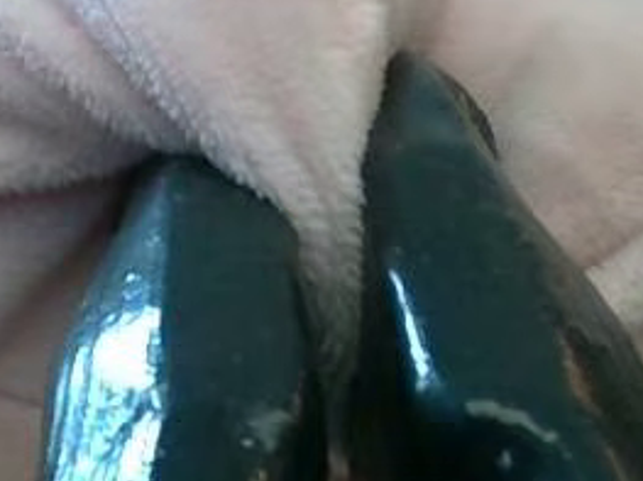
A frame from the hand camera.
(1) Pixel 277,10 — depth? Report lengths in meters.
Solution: 0.076 meters
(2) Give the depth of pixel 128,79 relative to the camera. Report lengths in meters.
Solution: 0.074 meters
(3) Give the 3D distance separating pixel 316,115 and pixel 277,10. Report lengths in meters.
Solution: 0.010 meters
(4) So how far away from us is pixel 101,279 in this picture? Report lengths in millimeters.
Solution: 67 millimeters
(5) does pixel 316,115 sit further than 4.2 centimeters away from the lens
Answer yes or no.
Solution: yes
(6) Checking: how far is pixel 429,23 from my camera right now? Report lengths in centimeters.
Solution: 9.9 centimeters
